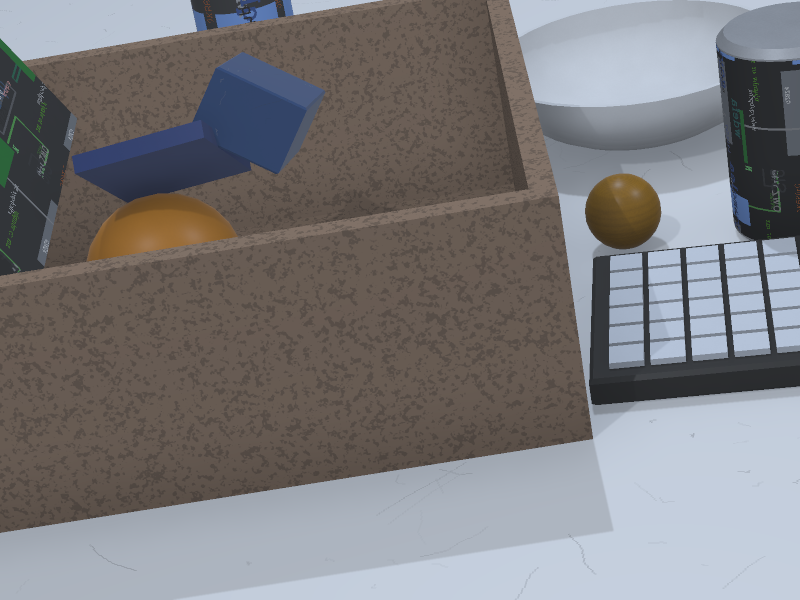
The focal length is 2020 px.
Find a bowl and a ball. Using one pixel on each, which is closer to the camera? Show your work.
Bowl: at (628, 71), depth ≈ 126.3 cm
Ball: at (623, 211), depth ≈ 104.2 cm
Compare the depths: 104.2 < 126.3
Answer: ball
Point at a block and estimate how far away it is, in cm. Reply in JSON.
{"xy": [259, 111], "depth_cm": 97.1}
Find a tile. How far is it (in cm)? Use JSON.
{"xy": [159, 162], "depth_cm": 98.1}
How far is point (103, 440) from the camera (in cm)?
89.5
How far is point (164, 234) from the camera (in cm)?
99.3
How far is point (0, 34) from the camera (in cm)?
158.9
